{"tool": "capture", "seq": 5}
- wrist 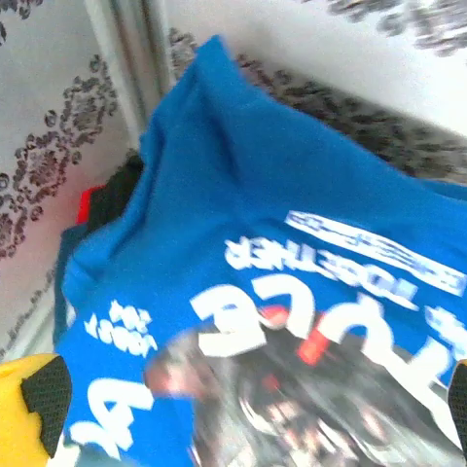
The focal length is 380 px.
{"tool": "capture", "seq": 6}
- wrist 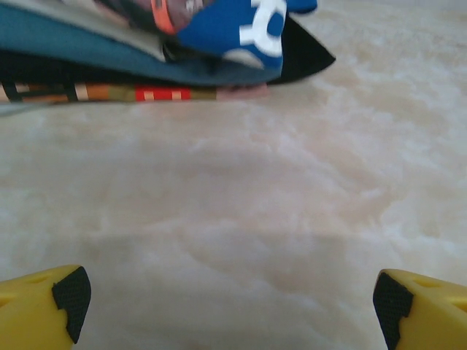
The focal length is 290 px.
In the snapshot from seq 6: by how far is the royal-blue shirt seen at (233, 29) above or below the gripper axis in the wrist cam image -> Target offset 7.6 cm up.
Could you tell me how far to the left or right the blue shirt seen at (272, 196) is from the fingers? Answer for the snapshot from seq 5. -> 0.6 cm right, more or less.
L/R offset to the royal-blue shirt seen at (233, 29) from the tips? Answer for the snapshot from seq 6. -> My estimate is 0.1 cm right.
